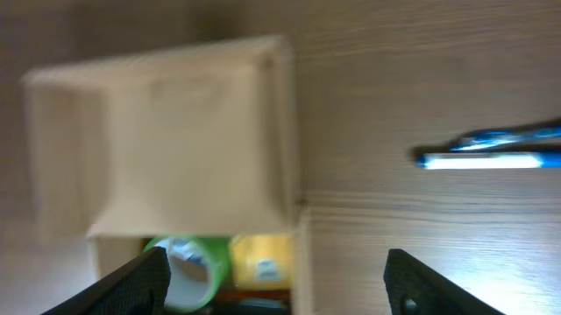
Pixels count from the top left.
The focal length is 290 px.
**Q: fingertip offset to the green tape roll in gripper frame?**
Left 0.101 meters, then down 0.210 meters, then forward 0.179 meters.

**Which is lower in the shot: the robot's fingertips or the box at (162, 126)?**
The robot's fingertips.

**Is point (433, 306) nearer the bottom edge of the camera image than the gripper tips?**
Yes.

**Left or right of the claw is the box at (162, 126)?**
Left.

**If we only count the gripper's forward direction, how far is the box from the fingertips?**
0.151 meters.

